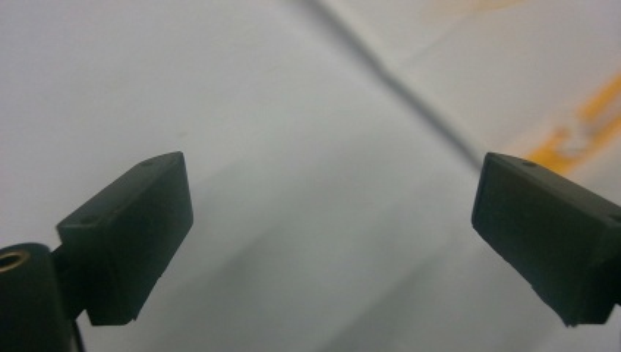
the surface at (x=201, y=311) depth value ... 10.5 centimetres
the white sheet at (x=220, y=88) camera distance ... 15.7 centimetres
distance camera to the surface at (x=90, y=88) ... 15.6 centimetres
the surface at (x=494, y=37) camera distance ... 17.8 centimetres
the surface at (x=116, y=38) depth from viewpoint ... 17.5 centimetres
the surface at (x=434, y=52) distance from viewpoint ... 17.0 centimetres
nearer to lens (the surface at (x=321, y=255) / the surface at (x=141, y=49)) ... the surface at (x=321, y=255)
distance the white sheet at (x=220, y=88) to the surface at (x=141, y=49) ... 5.5 centimetres
